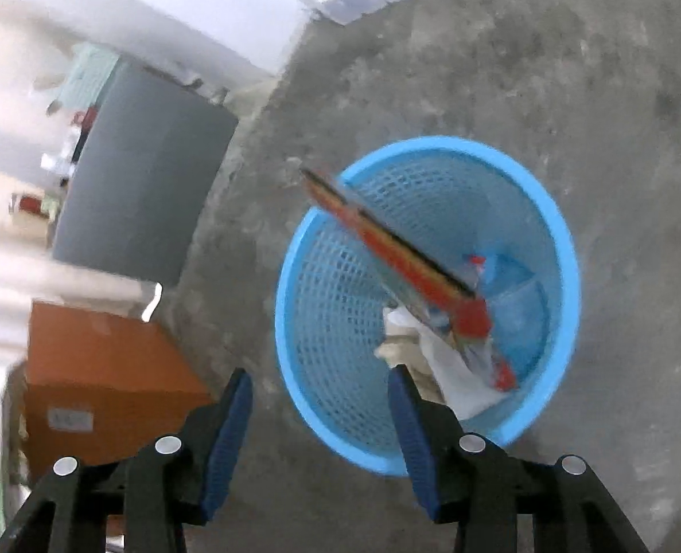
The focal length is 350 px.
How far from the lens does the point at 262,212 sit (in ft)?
2.256

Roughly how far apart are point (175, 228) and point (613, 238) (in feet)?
3.243

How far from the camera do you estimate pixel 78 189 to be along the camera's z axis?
2.267 ft

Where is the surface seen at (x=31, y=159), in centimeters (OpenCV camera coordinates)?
(-92.0, -37.4, 71.3)

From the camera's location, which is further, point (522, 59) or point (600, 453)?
point (522, 59)

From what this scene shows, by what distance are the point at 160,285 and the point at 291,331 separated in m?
0.819

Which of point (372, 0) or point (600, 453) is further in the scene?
point (372, 0)

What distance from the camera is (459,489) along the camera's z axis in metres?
0.065

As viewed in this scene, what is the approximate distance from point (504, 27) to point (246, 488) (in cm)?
90.2

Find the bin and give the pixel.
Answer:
(340,317)

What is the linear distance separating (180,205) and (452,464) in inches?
39.27

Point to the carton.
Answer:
(403, 246)

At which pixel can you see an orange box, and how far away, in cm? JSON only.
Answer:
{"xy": [105, 367], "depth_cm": 58.8}

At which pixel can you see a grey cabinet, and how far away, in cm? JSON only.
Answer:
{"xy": [139, 171], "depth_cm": 79.8}

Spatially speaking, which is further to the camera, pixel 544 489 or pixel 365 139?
pixel 365 139

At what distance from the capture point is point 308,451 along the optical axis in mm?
477

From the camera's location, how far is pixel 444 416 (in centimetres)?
8.8

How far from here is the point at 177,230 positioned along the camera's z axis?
92.8cm

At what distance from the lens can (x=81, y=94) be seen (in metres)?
0.636

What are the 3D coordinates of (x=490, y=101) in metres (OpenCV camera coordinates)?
(0.210, -0.243, 0.416)

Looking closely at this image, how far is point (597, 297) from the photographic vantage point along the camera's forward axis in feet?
0.956
